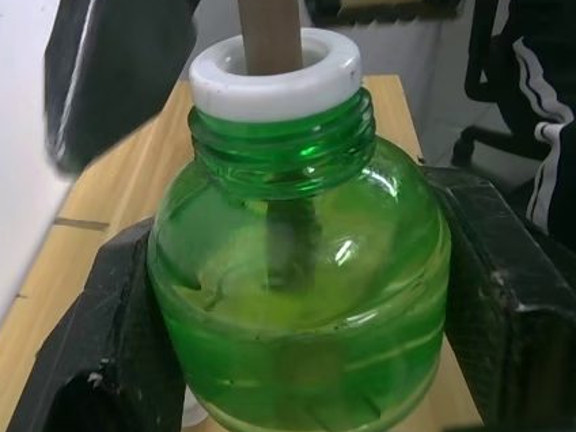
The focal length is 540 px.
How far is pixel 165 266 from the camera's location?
74 mm

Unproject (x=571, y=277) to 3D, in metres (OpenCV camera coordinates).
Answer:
(0.035, 0.007, 0.068)

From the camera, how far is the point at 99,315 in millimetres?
68

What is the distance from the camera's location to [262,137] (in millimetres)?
65

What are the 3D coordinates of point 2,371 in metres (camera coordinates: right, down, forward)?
(-0.144, 0.079, 0.262)

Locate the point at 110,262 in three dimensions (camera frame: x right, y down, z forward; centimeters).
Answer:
(-2.6, 0.7, 7.7)

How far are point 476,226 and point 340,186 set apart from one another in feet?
0.066

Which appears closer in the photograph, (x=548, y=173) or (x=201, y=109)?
(x=201, y=109)

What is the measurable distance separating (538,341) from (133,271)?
0.052 metres

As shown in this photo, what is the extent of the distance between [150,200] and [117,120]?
27.3 centimetres

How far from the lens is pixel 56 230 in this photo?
0.326m

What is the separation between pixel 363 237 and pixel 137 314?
3.2 centimetres

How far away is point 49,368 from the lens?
0.064 m

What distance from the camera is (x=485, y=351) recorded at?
2.76 inches

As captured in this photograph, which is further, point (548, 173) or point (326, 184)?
point (548, 173)

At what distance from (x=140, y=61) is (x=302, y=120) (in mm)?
32

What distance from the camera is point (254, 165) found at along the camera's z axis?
2.61 inches

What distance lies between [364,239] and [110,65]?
4.3cm

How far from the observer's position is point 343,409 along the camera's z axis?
75 mm

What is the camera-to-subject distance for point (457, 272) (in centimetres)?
7.7
